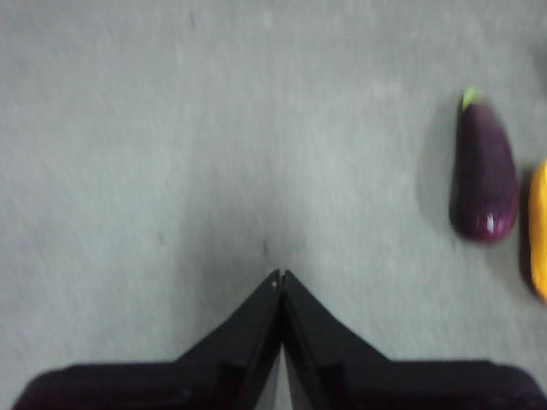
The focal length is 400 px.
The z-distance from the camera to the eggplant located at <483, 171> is 325 millimeters.
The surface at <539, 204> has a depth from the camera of 323 millimeters.
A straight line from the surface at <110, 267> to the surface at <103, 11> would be 283 millimeters long.
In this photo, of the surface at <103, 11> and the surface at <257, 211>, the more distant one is the surface at <103, 11>.
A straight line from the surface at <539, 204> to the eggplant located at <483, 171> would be 52 millimeters long.
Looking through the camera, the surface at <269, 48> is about 415 millimeters away.
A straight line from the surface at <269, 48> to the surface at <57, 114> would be 209 millimeters long.
